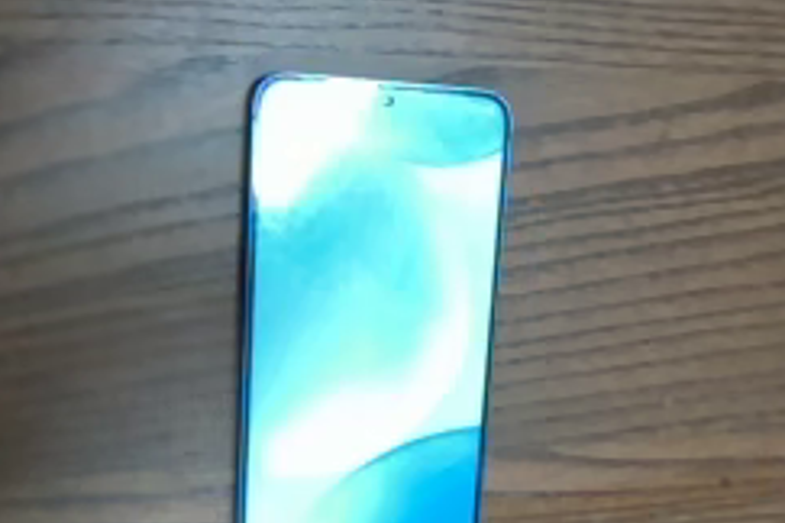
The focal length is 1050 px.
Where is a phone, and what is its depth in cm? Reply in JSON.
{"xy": [373, 150], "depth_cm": 29.8}
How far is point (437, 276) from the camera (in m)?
0.312
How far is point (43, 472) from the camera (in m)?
0.297
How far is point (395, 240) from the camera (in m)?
0.306
